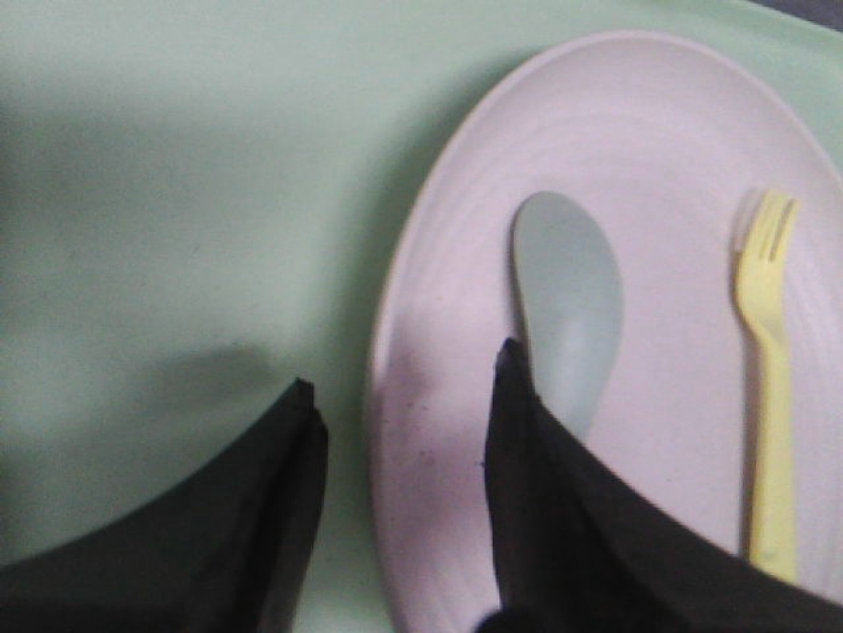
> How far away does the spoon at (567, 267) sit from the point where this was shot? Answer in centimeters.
17.3
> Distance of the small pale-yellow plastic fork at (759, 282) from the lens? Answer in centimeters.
23.7
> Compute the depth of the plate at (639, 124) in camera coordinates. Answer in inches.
8.3
